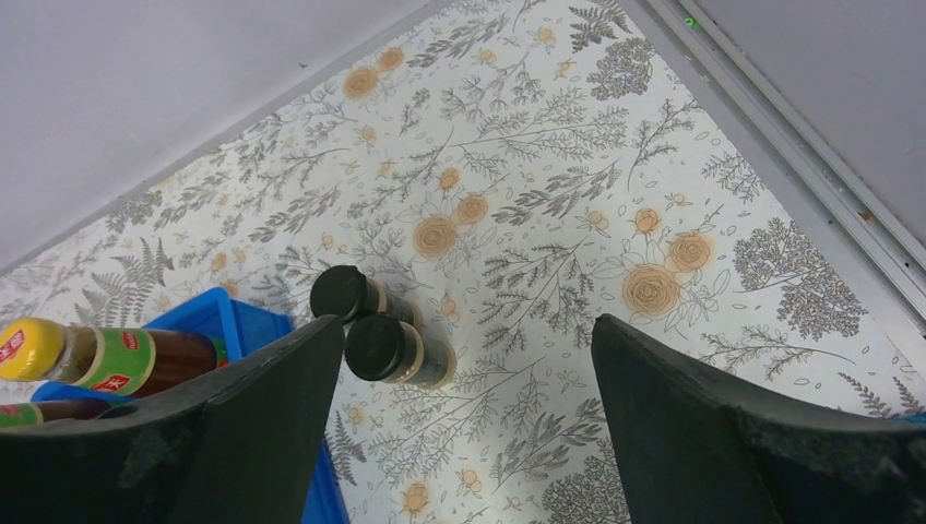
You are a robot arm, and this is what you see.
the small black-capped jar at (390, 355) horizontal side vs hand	left
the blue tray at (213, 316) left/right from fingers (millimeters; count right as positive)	-198
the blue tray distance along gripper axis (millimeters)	124
